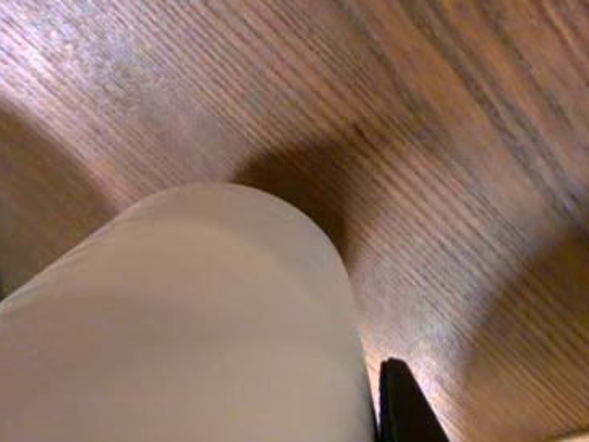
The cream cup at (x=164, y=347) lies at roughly 67 millimeters from the camera.
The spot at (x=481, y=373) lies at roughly 130 millimeters from the camera.
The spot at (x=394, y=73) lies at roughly 101 millimeters from the camera.
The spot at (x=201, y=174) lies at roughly 130 millimeters from the camera.
